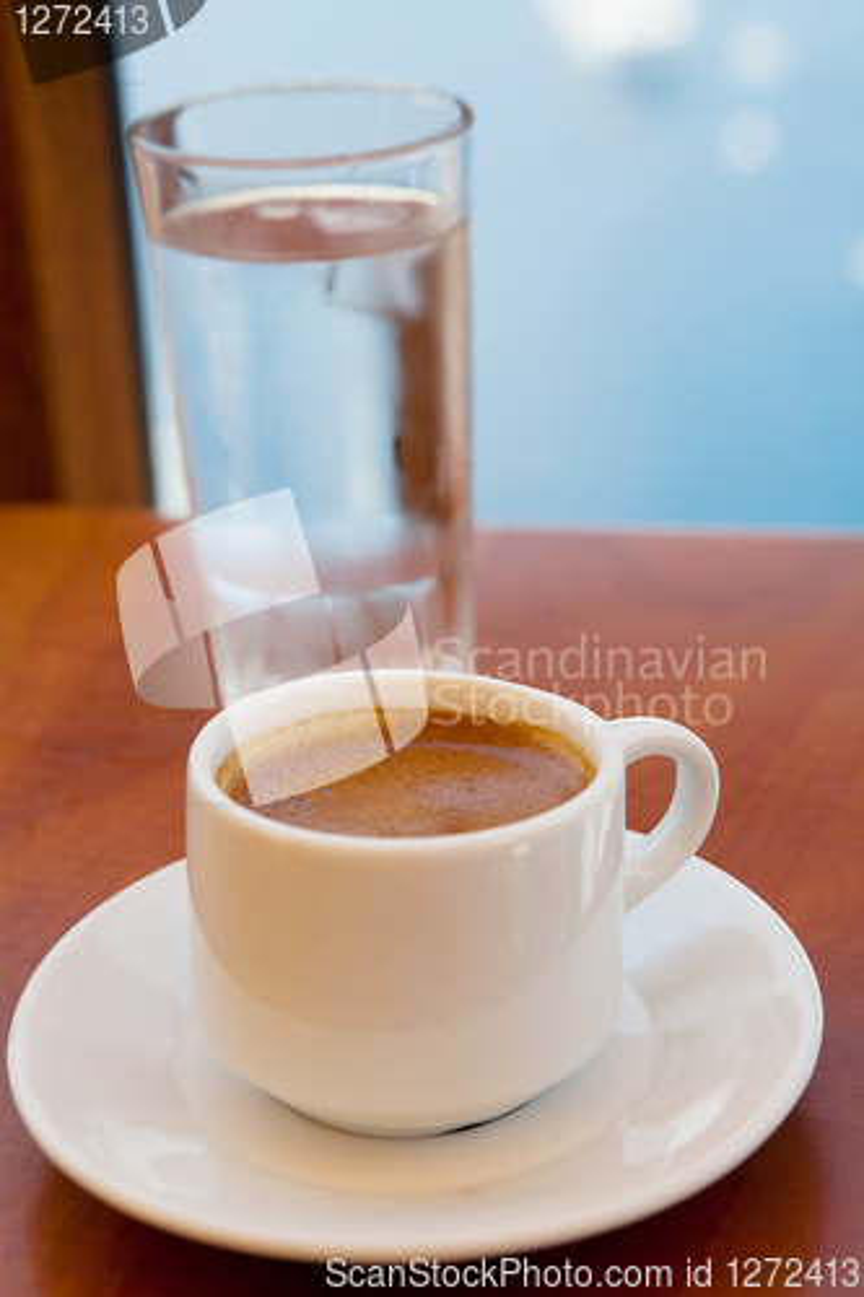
Question: How far into the scene is the spot at pixel column 302, row 369, counting from the camera?
[A] 125.1 cm
[B] 75.6 cm
[C] 45.7 cm
[D] 27.6 cm
Answer: C

Question: How far into the scene is the glass of water at column 323, row 322, counting from the camera?
[A] 26.7 cm
[B] 76.8 cm
[C] 45.3 cm
[D] 130.1 cm
Answer: C

Question: How far into the scene is the spot at pixel column 857, row 852, counting from the camera?
[A] 20.0 cm
[B] 9.8 cm
[C] 40.8 cm
[D] 83.4 cm
Answer: C

Question: How far into the scene is the white coffee cup at column 426, row 922, counting from the camera?
[A] 30.0 cm
[B] 14.8 cm
Answer: A

